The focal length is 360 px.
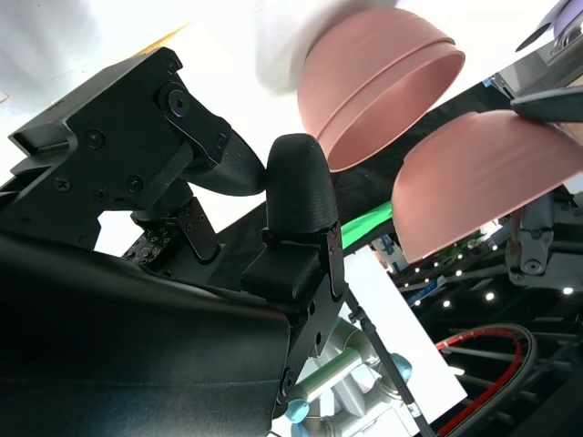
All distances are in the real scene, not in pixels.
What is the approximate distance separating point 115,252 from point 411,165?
0.319 metres

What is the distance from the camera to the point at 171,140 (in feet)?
0.294

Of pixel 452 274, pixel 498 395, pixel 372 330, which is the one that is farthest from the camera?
pixel 452 274

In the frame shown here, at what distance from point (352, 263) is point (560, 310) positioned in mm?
2987

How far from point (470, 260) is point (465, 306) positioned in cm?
57.7

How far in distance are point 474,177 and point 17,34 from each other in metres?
0.226

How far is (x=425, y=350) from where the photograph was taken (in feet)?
5.892

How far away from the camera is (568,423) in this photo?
2386 millimetres

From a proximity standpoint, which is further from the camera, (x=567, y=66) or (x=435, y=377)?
(x=435, y=377)

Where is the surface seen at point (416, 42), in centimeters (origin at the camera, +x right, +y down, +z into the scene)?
(7.7, -11.3, 22.3)

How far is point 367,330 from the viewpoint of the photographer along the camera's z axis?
37.09 inches

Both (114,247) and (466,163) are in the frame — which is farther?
(114,247)

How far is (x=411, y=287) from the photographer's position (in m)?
4.533

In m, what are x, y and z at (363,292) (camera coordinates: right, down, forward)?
(0.357, 0.364, 1.837)

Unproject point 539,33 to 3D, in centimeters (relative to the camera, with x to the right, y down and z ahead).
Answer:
(39.9, -30.7, 57.7)

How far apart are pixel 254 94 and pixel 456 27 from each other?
266 mm

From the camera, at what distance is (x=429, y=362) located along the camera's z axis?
1.787 meters

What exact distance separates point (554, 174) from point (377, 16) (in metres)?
0.151

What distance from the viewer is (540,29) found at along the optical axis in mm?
564

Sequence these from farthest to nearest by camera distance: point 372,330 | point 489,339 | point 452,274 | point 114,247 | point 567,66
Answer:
point 452,274 > point 489,339 > point 567,66 > point 372,330 > point 114,247

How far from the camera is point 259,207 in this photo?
88.0cm

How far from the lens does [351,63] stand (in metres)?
0.237

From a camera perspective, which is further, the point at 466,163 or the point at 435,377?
the point at 435,377
